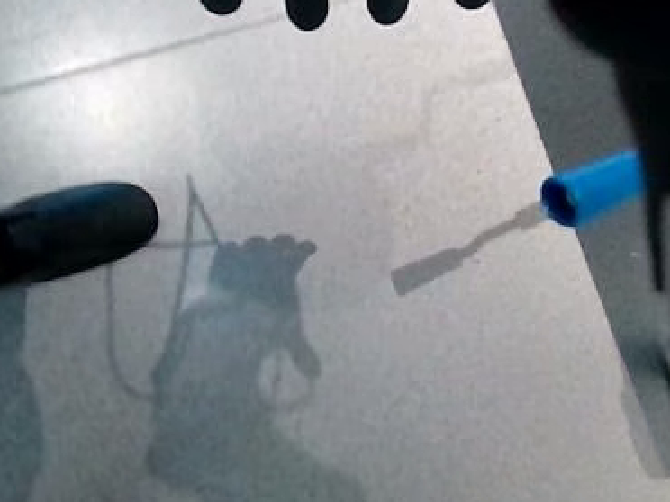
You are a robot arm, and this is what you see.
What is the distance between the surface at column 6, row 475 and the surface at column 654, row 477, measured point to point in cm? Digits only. 64.0
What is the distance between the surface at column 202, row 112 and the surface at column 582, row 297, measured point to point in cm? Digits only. 44.9
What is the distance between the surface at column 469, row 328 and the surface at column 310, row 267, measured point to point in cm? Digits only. 17.9
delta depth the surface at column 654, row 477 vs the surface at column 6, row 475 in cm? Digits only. 12.2
